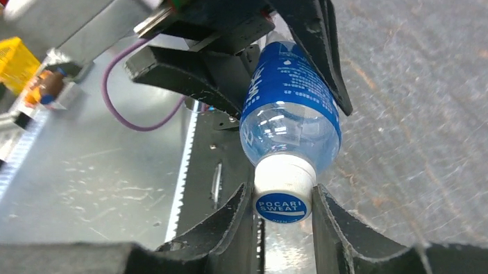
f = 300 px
Input: If someone slid the blue-labelled bottle over to the white cap at 285,173, would it travel up or down in the frame?
Output: Down.
Input: Is the blue-labelled bottle less than 30 mm wide? Write 1 for yes and 0 for no.
Output: 0
